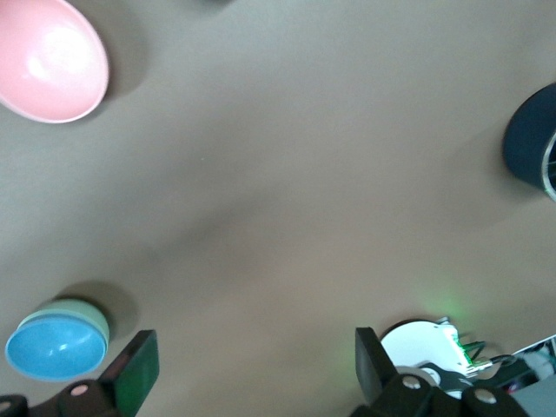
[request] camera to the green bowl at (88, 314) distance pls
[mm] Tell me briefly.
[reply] From the lens, the green bowl at (88, 314) is about 536mm away.
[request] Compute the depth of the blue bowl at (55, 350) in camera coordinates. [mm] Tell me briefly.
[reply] Along the camera's viewing axis, the blue bowl at (55, 350) is 554mm out.
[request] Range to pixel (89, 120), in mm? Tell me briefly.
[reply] From the viewpoint of this photo, pixel (89, 120) is 437mm away.
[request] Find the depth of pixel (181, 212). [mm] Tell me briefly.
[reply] In camera coordinates, pixel (181, 212) has a depth of 511mm.
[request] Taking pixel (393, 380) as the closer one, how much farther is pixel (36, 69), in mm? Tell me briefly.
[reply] Pixel (36, 69) sits deeper in the scene than pixel (393, 380), by 285mm.
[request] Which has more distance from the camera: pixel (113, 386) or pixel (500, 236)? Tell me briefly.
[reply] Of the pair pixel (500, 236) and pixel (113, 386), the one farther out is pixel (500, 236).
